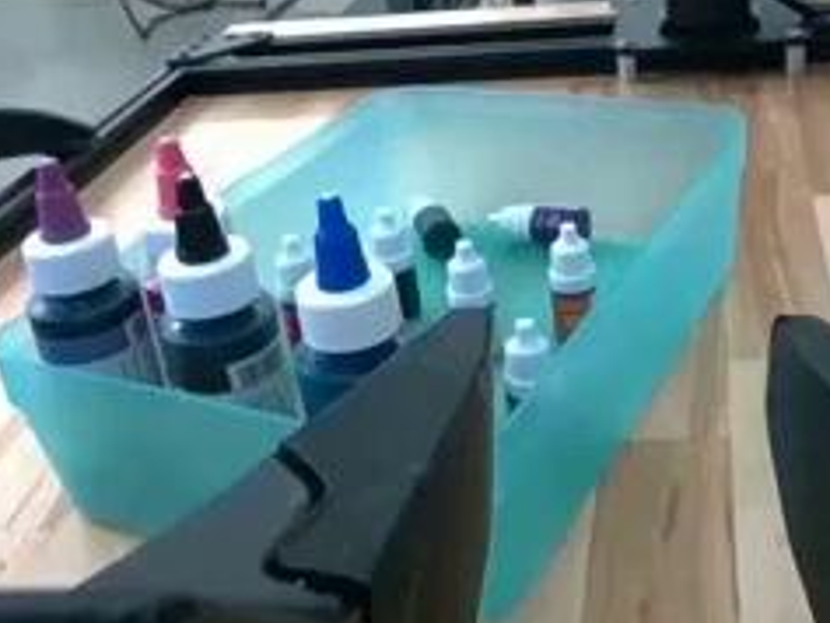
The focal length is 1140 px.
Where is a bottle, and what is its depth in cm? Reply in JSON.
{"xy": [85, 316], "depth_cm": 35.0}
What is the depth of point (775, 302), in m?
0.468
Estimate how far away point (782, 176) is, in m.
0.584
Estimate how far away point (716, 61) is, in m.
0.751
